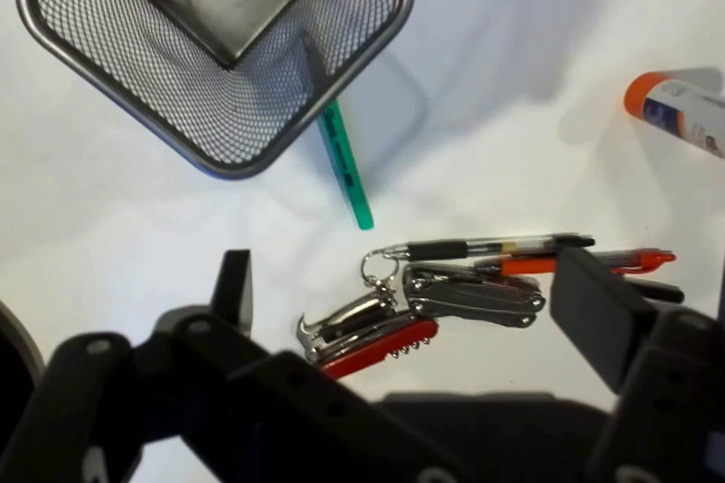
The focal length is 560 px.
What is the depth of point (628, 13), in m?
0.31
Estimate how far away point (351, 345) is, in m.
0.37
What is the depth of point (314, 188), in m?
0.33
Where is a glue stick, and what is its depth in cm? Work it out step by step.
Position in the image: (723, 125)
Edges: (701, 147), (723, 97)
Size in the image = sqrt((723 - 701)^2 + (147 - 97)^2) = 55 px
Physical size: about 2.5 cm
Distance from the camera = focal length * physical size / size in the image = 560 * 2.5 / 55 = 25.5 cm
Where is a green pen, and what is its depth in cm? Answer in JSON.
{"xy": [338, 129], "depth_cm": 31.0}
